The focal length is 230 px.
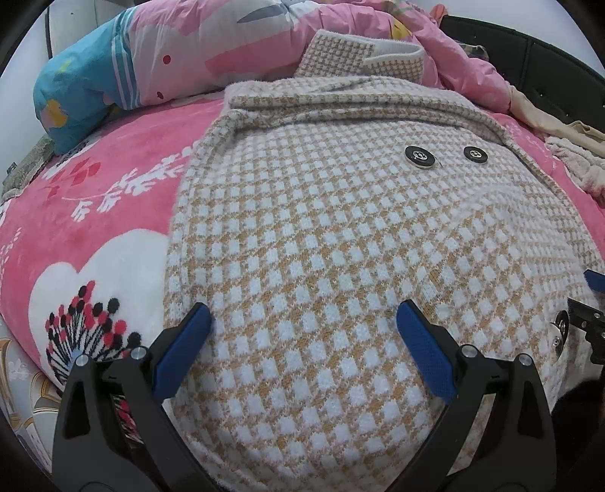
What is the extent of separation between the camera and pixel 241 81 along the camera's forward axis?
0.430m

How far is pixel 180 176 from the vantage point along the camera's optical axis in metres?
0.185

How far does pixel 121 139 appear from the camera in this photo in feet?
0.975

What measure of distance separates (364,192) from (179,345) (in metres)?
0.147

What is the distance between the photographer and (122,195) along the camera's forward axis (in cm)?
17.9

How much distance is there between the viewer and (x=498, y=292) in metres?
0.095

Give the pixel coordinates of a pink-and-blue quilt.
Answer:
[151,64]

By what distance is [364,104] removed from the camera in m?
0.231

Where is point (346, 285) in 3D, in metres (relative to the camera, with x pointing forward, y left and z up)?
(0.118, -0.022, -0.023)

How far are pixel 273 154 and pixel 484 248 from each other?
18.3 centimetres

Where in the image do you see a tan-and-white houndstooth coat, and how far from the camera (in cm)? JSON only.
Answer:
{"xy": [333, 234], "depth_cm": 13.8}

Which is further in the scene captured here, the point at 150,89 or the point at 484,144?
the point at 150,89

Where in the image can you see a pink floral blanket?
(94, 226)

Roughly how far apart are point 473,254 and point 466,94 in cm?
62.3

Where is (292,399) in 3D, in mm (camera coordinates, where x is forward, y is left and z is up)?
(86, 5, -70)

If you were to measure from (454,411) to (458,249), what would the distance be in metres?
0.100

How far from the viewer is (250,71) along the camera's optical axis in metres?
0.403

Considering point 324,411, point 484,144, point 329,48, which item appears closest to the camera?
point 324,411

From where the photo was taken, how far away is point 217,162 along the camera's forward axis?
0.190 m

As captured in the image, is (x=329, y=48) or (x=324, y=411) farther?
(x=329, y=48)
